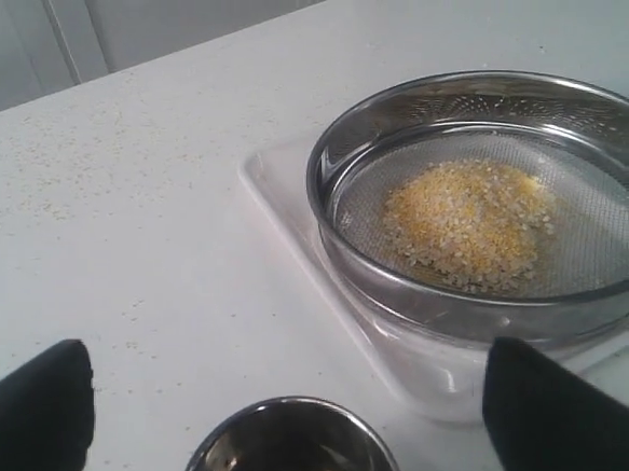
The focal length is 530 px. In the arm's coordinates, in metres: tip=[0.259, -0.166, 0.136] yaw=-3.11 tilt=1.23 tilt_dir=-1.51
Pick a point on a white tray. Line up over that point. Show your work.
White tray: at (295, 205)
Where the gripper would land: below the image
Error right in the image ≈ -0.002 m
Error up in the image ≈ 0.229 m
Image right, in the arm's axes = (cos(yaw), sin(yaw)) = (cos(-3.11), sin(-3.11)) = (-1.000, -0.032)
Image up, in the arm's axes = (-sin(yaw), cos(yaw)) = (0.032, -1.000)
Move = error right · image right + error up · image up = -0.002 · (-1.000, -0.032) + 0.229 · (0.032, -1.000) = (0.009, -0.229) m
Target = tip + move = (0.259, -0.166) + (0.009, -0.229) = (0.268, -0.395) m
Distance to move = √(0.009² + (-0.229)²) = 0.229 m
Lined up to begin with (within 0.02 m)? 0.229 ≥ 0.02, so no
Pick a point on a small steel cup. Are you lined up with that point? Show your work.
Small steel cup: at (290, 462)
Where the gripper would land: below the image
Error right in the image ≈ -0.005 m
Error up in the image ≈ 0.026 m
Image right, in the arm's axes = (cos(yaw), sin(yaw)) = (cos(-3.11), sin(-3.11)) = (-1.000, -0.032)
Image up, in the arm's axes = (-sin(yaw), cos(yaw)) = (0.032, -1.000)
Move = error right · image right + error up · image up = -0.005 · (-1.000, -0.032) + 0.026 · (0.032, -1.000) = (0.006, -0.026) m
Target = tip + move = (0.259, -0.166) + (0.006, -0.026) = (0.265, -0.192) m
Distance to move = √(0.006² + (-0.026)²) = 0.027 m
Lined up (within 0.02 m)? 0.027 ≥ 0.02, so no
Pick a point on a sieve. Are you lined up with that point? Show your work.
Sieve: at (455, 306)
Where the gripper would land: below the image
Error right in the image ≈ 0.074 m
Error up in the image ≈ 0.100 m
Image right, in the arm's axes = (cos(yaw), sin(yaw)) = (cos(-3.11), sin(-3.11)) = (-1.000, -0.032)
Image up, in the arm's axes = (-sin(yaw), cos(yaw)) = (0.032, -1.000)
Move = error right · image right + error up · image up = 0.074 · (-1.000, -0.032) + 0.100 · (0.032, -1.000) = (-0.071, -0.102) m
Target = tip + move = (0.259, -0.166) + (-0.071, -0.102) = (0.188, -0.268) m
Distance to move = √((-0.071)² + (-0.102)²) = 0.124 m
Lined up (within 0.02 m)? 0.124 ≥ 0.02, so no
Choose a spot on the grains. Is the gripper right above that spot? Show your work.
Grains: at (466, 221)
Where the gripper would land: below the image
Error right in the image ≈ 0.102 m
Error up in the image ≈ 0.179 m
Image right, in the arm's axes = (cos(yaw), sin(yaw)) = (cos(-3.11), sin(-3.11)) = (-1.000, -0.032)
Image up, in the arm's axes = (-sin(yaw), cos(yaw)) = (0.032, -1.000)
Move = error right · image right + error up · image up = 0.102 · (-1.000, -0.032) + 0.179 · (0.032, -1.000) = (-0.096, -0.182) m
Target = tip + move = (0.259, -0.166) + (-0.096, -0.182) = (0.163, -0.348) m
Distance to move = √((-0.096)² + (-0.182)²) = 0.206 m
Lined up (within 0.02 m)? 0.206 ≥ 0.02, so no
